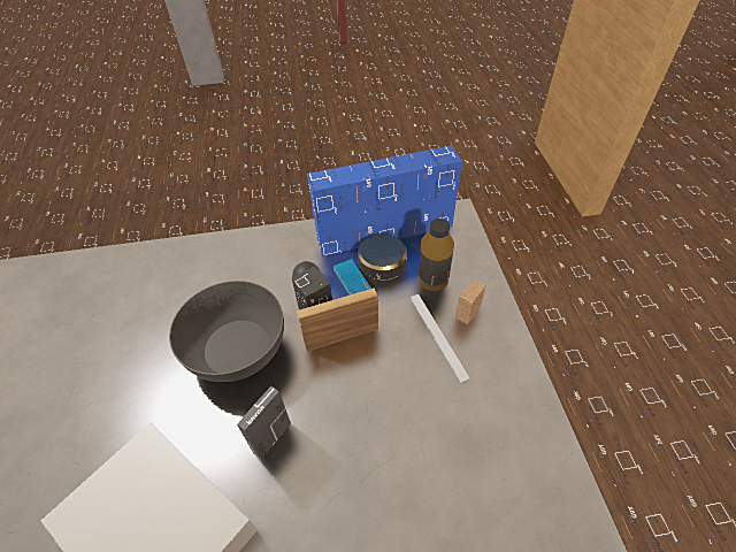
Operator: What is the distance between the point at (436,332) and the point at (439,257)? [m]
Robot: 0.119
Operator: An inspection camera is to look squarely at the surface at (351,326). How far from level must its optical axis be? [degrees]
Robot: 0
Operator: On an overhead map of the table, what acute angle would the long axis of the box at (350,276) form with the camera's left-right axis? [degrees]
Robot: 63
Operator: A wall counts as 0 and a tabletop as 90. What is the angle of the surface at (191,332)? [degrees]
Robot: 33
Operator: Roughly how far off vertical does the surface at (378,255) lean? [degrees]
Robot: 90
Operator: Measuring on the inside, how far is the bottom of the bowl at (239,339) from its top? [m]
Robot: 0.062
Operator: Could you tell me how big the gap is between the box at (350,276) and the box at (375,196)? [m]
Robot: 0.033
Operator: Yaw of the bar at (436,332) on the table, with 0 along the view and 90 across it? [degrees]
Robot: 21
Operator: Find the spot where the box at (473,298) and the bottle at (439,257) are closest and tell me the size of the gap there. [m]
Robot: 0.045
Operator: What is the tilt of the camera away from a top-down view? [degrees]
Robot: 40
